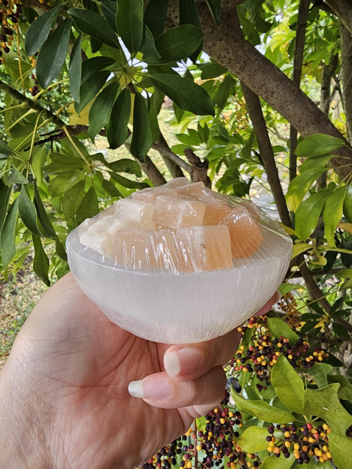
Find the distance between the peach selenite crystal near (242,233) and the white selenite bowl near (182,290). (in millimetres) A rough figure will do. 42
